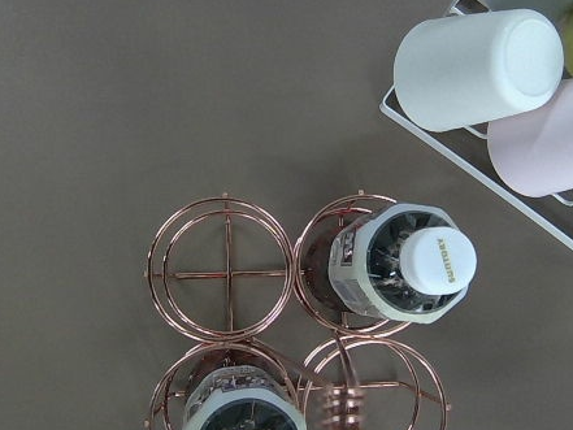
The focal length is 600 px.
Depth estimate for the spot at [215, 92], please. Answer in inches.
18.7

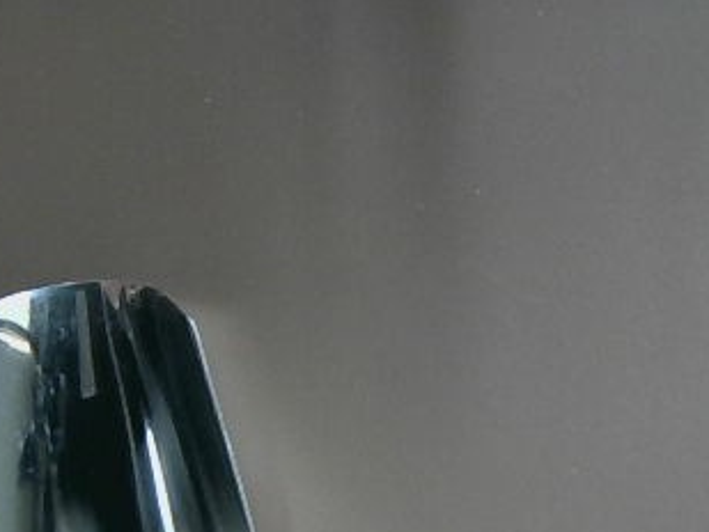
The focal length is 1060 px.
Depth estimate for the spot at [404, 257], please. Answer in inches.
11.9

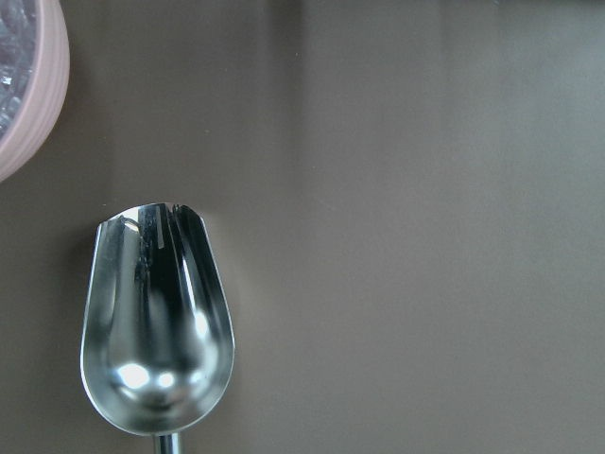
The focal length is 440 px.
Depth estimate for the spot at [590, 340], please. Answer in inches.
12.8

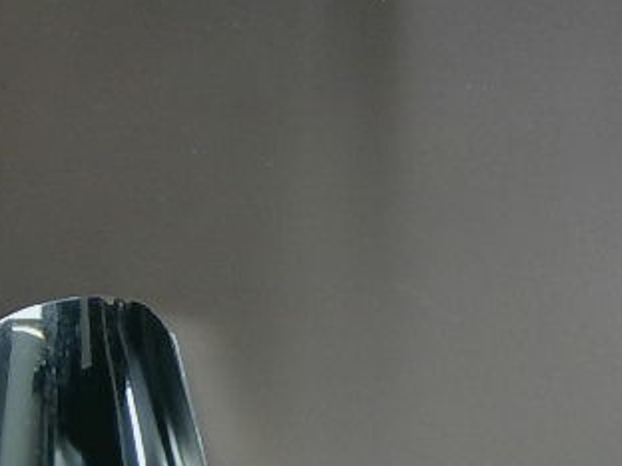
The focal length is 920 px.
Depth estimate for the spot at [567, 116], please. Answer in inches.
12.3

